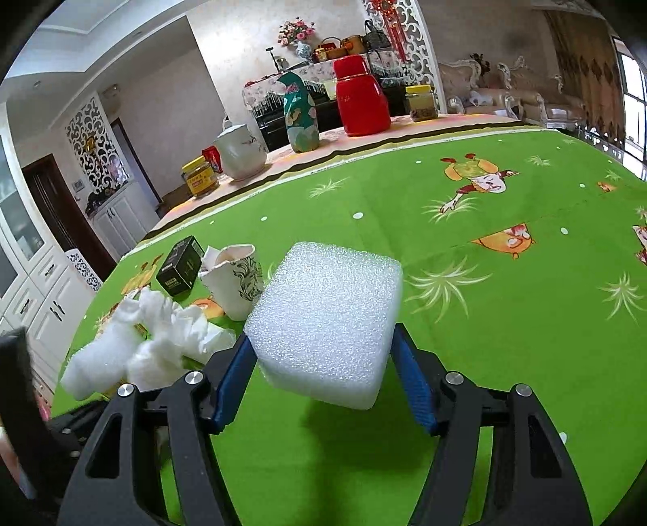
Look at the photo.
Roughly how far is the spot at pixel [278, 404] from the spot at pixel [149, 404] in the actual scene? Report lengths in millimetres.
Looks like 103 millimetres.
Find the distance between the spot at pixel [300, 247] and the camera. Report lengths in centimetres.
Depth: 13.2 centimetres.
